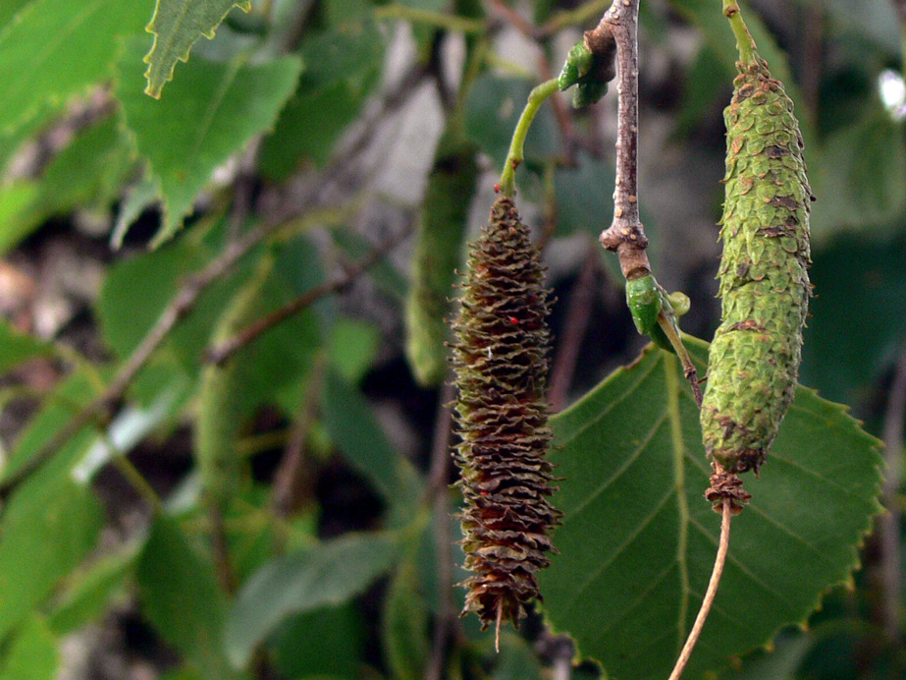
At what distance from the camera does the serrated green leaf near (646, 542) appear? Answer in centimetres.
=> 12.8
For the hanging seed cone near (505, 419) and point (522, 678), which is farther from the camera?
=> point (522, 678)
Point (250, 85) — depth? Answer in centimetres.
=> 15.5
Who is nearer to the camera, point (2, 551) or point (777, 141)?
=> point (777, 141)
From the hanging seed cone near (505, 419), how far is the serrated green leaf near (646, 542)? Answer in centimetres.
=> 1.8
